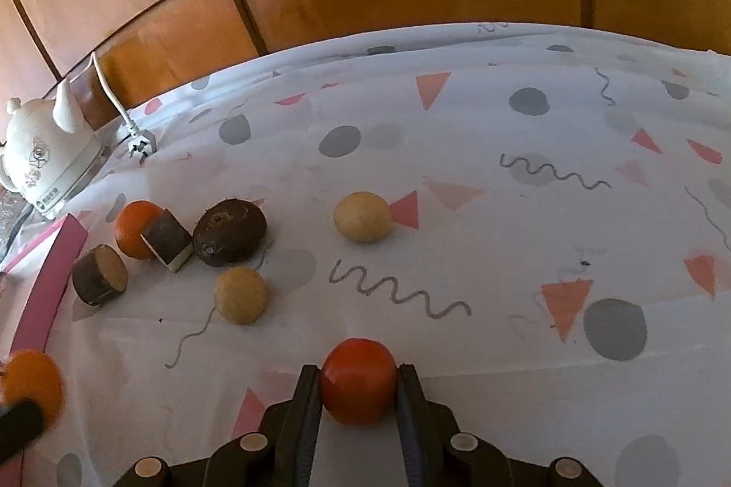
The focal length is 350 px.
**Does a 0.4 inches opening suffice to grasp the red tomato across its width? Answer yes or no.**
No

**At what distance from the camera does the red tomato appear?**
4.3 inches

